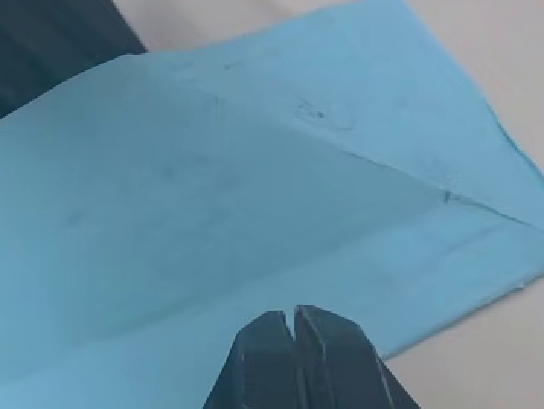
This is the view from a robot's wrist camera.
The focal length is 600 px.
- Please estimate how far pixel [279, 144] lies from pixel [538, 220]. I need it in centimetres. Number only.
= 5.5
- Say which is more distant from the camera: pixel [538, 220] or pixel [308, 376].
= pixel [538, 220]
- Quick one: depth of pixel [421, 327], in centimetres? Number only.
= 10.8
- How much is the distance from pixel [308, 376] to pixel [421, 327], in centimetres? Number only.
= 4.4
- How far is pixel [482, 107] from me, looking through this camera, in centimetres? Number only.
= 13.8
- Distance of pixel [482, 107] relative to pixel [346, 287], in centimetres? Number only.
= 5.6
